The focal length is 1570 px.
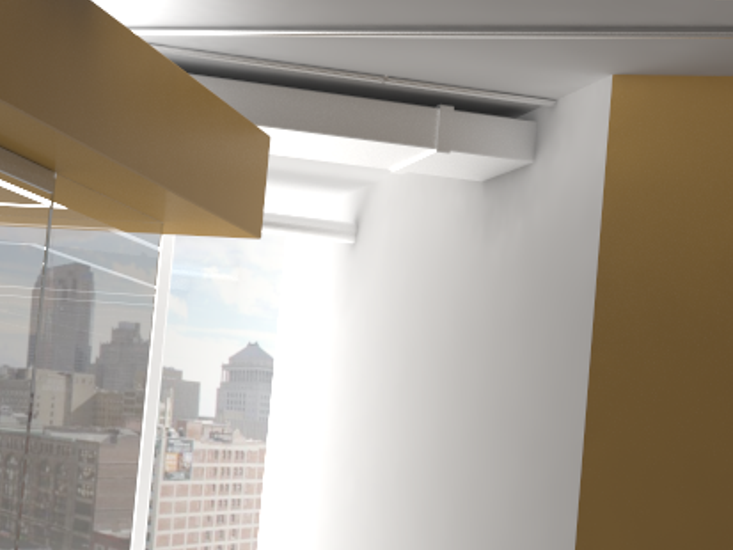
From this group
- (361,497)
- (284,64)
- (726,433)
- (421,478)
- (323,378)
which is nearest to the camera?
(726,433)

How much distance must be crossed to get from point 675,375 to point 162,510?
863 centimetres

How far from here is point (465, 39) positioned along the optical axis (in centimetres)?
986

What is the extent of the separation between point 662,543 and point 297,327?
7824 mm

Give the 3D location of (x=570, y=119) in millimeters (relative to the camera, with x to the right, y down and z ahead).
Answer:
(1366, -1050, 11014)

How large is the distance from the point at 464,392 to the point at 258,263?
6115 millimetres

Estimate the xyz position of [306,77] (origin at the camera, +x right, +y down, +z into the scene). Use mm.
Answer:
(-428, -1384, 11109)

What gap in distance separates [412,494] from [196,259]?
5.54m

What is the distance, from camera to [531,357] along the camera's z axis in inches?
439

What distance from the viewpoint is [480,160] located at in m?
11.6

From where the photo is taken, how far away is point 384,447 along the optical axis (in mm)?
13978

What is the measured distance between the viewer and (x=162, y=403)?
17.5 metres

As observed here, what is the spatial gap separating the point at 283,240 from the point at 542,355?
7.49 m

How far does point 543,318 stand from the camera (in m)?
11.0

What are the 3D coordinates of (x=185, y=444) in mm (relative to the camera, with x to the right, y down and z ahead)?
(-2028, 1905, 17562)

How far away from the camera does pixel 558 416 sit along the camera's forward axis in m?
10.6

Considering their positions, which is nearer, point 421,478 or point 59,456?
point 59,456

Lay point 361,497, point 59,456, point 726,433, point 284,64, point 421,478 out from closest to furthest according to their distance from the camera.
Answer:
point 59,456 → point 726,433 → point 284,64 → point 421,478 → point 361,497

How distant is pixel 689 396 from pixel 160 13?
4053 millimetres

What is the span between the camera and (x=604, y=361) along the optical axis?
33.6 ft

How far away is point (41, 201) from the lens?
832 centimetres

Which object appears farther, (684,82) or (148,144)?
(684,82)
